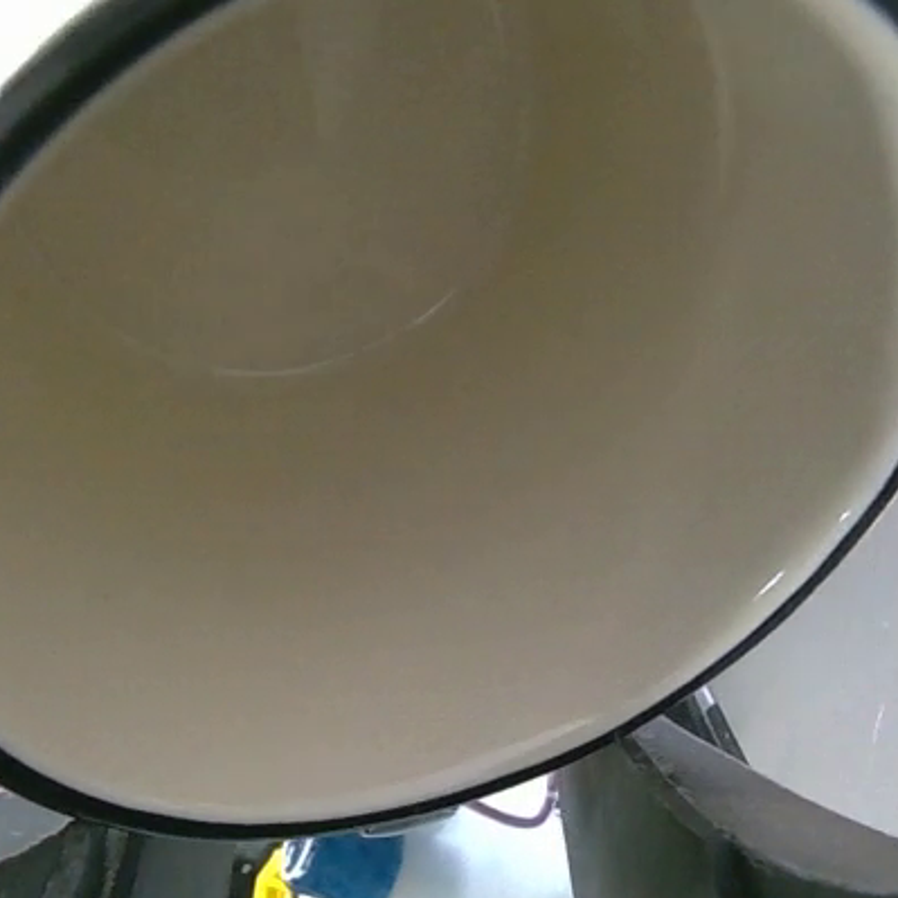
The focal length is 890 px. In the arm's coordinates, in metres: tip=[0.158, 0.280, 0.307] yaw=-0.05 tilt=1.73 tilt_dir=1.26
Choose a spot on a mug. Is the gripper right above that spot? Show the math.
Mug: pixel (358, 392)
Where the gripper would land: right of the picture
Offset right in the picture ~ 0.041 m (measured in the arm's xy plane; from this camera angle, the point appears left of the landing spot)
Offset up in the picture ~ -0.008 m
Picture right, in the arm's axes = (cos(yaw), sin(yaw)) = (cos(-0.05), sin(-0.05)) = (0.999, -0.050)
Picture up, in the arm's axes = (-sin(yaw), cos(yaw)) = (0.050, 0.999)
Move = offset right * picture right + offset up * picture up = 0.041 * (0.999, -0.050) + (-0.008) * (0.050, 0.999) = (0.041, -0.010) m
Goal = tip + move = (0.158, 0.280) + (0.041, -0.010) = (0.199, 0.270) m
Length of the move = sqrt(0.041**2 + (-0.010)**2) = 0.042 m
Lined up (within 0.02 m)? 0.042 >= 0.02, so no
